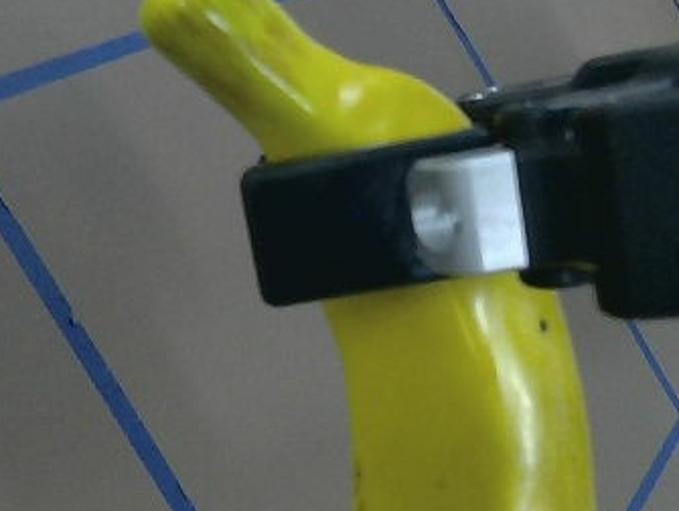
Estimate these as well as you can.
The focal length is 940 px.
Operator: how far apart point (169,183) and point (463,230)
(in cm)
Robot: 34.1 cm
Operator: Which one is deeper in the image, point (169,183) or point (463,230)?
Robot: point (169,183)
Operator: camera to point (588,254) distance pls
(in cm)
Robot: 12.6 cm
